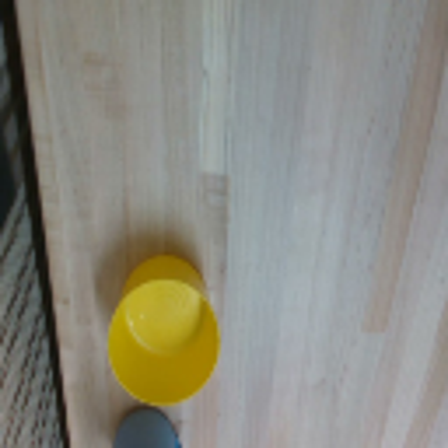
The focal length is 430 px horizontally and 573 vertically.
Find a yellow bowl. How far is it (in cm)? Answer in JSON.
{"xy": [162, 337], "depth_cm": 48.2}
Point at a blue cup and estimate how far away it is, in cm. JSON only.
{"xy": [145, 428], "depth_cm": 51.6}
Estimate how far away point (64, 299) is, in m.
0.46
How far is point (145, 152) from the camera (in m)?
0.40
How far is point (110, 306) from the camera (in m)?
0.47
